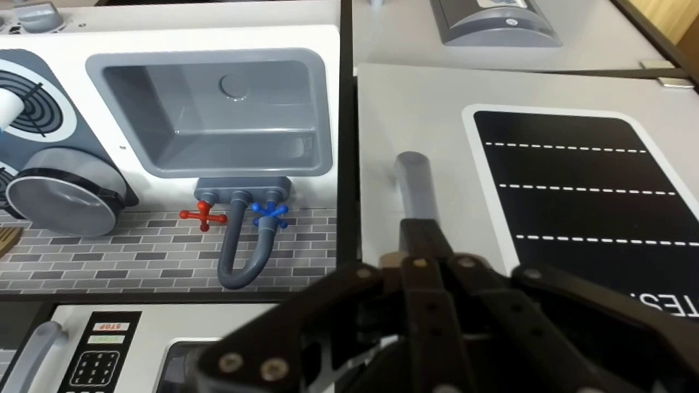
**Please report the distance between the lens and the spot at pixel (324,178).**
around 54.6 cm

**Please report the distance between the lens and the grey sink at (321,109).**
around 46.1 cm

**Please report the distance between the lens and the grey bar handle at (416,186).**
around 24.0 cm

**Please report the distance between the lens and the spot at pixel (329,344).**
around 10.6 cm

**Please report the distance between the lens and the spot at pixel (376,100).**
around 32.2 cm

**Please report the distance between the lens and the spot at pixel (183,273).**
around 54.5 cm

